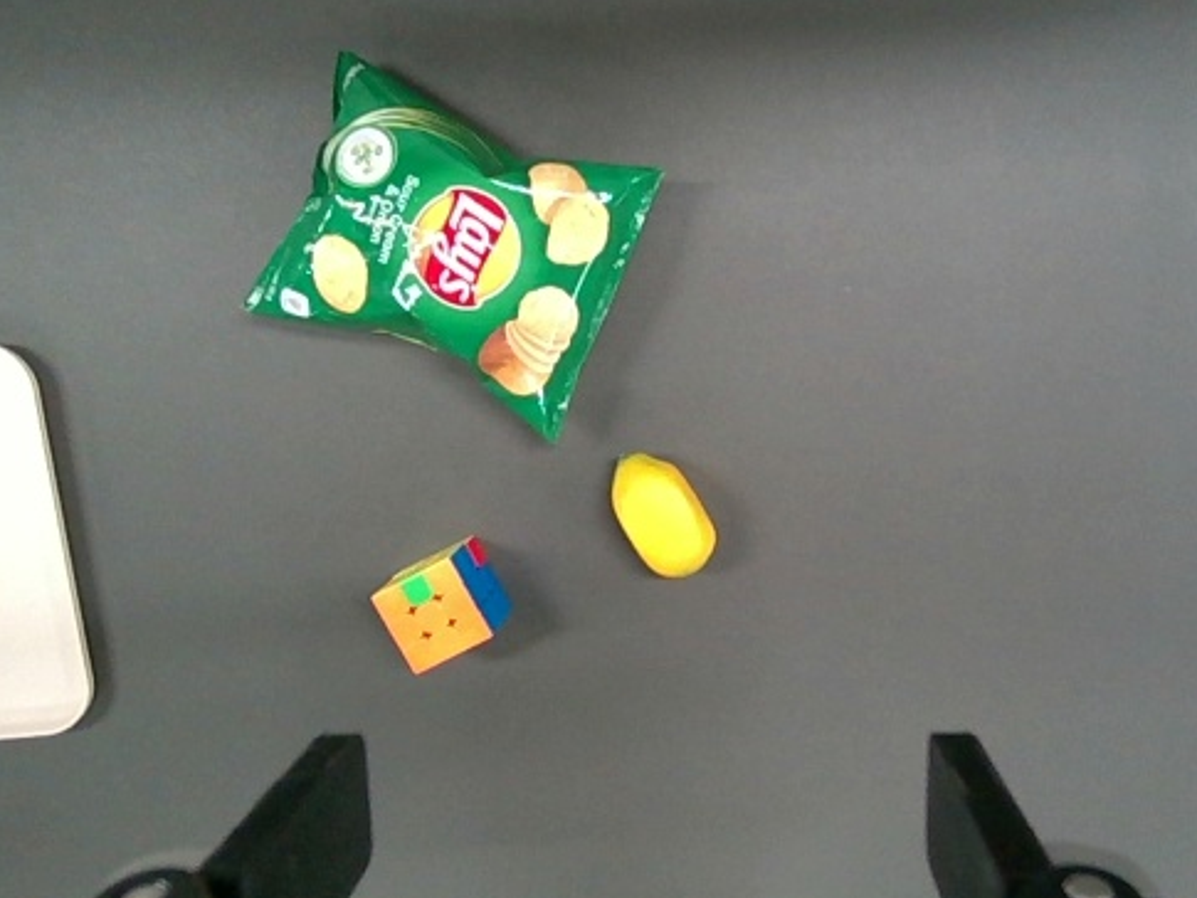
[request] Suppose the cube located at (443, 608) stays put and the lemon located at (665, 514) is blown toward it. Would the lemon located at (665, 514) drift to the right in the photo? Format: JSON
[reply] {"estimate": "no"}
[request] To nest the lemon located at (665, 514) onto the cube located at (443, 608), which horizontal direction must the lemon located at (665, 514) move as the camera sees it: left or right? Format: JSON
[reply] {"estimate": "left"}
